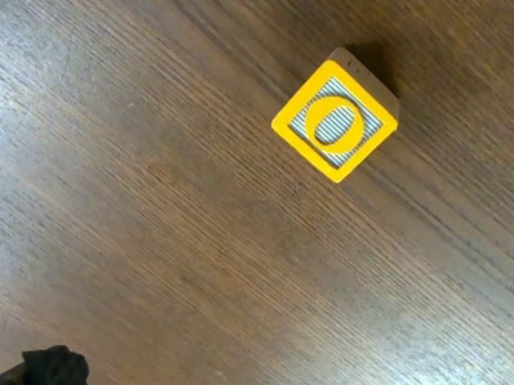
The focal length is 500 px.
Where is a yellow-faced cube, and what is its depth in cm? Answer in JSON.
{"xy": [335, 120], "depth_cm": 15.9}
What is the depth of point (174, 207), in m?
0.216
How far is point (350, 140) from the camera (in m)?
0.161
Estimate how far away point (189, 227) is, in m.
0.220
